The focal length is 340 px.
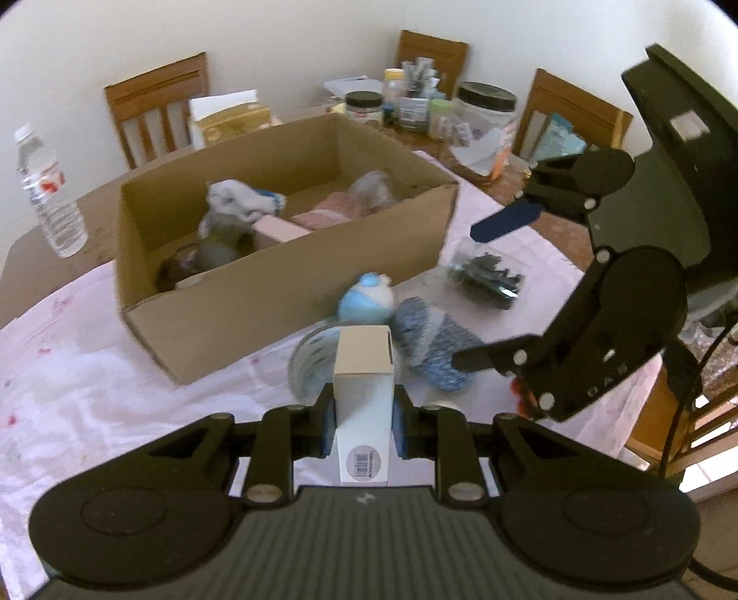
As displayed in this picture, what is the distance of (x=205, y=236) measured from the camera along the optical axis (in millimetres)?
350

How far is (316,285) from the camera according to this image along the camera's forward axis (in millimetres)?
272

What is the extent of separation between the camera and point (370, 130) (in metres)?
0.356

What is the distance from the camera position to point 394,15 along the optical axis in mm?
1142

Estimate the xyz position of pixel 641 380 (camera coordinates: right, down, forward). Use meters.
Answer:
(0.299, 0.076, 0.278)

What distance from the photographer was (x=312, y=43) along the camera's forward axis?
1090 mm

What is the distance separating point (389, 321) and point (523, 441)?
0.686ft

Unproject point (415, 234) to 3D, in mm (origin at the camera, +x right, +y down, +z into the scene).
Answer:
(45, -68, 300)

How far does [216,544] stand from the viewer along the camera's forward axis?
4.2 centimetres

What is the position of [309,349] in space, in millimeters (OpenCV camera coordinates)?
(-42, 29, 253)

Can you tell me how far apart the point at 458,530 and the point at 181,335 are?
0.760 ft

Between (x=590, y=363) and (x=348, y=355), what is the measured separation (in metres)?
0.103

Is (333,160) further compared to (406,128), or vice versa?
(406,128)

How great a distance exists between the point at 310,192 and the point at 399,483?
1.238 feet

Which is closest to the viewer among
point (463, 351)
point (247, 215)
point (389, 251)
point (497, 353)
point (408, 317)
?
point (497, 353)

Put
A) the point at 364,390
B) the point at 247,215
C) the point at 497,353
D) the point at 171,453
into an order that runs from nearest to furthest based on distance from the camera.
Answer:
1. the point at 171,453
2. the point at 364,390
3. the point at 497,353
4. the point at 247,215

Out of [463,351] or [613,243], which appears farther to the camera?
[463,351]

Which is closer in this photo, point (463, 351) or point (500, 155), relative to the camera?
point (463, 351)

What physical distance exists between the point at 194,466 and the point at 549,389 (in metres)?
0.137

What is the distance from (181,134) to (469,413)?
1322 mm

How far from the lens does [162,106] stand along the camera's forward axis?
0.912 meters

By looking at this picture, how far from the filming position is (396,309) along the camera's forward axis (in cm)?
28.4

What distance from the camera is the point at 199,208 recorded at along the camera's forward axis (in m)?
0.377
